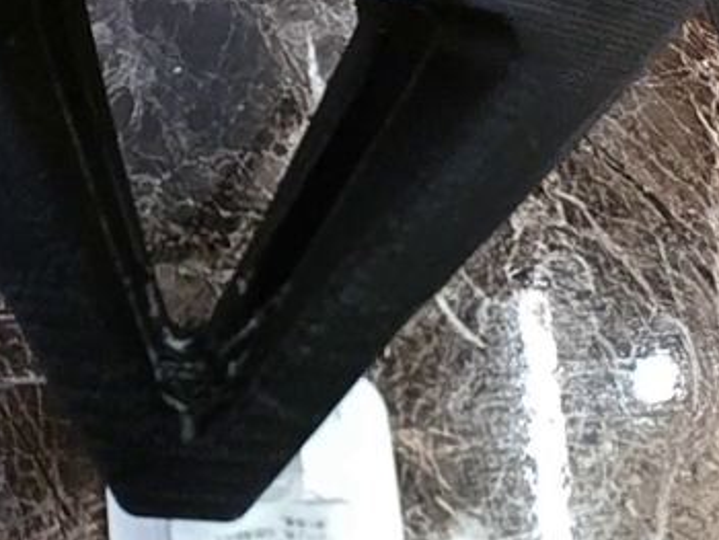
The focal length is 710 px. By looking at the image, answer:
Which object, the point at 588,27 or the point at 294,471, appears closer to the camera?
the point at 588,27

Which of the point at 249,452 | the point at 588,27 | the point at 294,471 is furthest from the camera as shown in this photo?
the point at 294,471

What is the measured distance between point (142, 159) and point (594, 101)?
12.0 cm

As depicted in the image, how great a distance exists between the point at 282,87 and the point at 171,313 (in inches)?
2.38

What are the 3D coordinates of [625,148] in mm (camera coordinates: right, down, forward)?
(65, -29, 161)

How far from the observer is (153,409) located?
7.2 centimetres

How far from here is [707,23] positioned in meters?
0.182

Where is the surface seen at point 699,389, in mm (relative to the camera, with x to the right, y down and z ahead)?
(73, 25, 138)

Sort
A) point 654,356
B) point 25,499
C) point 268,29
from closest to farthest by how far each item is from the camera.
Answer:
point 25,499 → point 654,356 → point 268,29

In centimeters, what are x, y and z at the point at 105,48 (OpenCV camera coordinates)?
(-6.3, -5.7, 16.4)

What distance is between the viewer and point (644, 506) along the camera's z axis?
0.420 ft

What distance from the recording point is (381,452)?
109 mm

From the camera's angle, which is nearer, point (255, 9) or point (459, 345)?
point (459, 345)

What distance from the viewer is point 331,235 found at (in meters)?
0.064

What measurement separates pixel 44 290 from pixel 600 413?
11.1 cm

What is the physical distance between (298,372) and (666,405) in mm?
97

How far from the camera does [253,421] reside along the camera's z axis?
0.075 metres

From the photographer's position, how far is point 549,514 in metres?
0.126

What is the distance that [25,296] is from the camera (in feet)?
0.198

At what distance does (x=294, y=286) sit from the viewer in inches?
2.66

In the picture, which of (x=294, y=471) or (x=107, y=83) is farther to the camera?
(x=107, y=83)

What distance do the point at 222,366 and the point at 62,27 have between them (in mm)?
40

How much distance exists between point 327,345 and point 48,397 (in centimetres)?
8.4
